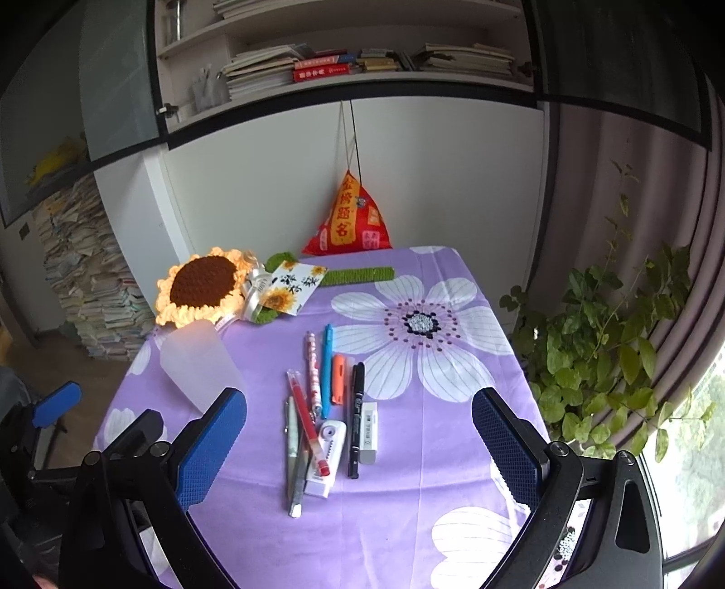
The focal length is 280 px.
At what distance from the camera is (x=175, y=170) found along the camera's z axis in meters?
0.575

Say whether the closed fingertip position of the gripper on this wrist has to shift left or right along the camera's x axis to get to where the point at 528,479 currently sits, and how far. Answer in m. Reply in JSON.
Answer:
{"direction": "right", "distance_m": 0.050}

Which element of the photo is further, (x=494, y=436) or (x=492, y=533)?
(x=492, y=533)

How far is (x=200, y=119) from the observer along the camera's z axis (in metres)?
0.512

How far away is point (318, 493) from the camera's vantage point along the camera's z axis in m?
0.204

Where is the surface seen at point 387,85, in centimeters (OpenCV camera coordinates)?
(6.5, -53.0, 50.3)

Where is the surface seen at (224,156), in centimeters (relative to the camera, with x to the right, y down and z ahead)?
(-34.7, -38.9, 57.4)

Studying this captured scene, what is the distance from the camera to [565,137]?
0.519m

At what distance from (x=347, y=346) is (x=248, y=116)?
61.2 centimetres

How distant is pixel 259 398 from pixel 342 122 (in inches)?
23.60

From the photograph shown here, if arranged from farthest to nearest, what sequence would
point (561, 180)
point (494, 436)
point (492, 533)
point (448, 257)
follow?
point (561, 180) → point (448, 257) → point (492, 533) → point (494, 436)

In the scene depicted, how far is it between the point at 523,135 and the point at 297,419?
81.2cm

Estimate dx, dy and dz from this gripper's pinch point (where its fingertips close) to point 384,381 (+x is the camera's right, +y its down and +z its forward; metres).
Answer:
(0.026, 0.045, 0.178)

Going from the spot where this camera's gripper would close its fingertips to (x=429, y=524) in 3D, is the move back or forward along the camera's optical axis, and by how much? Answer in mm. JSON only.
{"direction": "forward", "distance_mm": 49}

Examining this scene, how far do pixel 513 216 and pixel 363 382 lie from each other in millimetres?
697

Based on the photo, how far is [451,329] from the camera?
35.9 cm

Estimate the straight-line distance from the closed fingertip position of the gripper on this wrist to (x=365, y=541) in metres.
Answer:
0.162

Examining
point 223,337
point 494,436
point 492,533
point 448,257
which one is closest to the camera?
point 494,436

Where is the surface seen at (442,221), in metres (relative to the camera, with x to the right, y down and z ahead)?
(0.226, -0.240, 0.715)

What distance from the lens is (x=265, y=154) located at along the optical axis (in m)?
0.584

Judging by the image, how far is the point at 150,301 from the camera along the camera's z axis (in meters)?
0.769

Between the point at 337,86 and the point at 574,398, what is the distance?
34.05 inches

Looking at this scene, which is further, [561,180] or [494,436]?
[561,180]

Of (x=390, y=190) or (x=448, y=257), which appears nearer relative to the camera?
(x=448, y=257)

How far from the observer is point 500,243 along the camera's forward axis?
29.80 inches

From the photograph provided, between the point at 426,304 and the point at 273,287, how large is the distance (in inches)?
9.35

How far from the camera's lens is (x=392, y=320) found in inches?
15.11
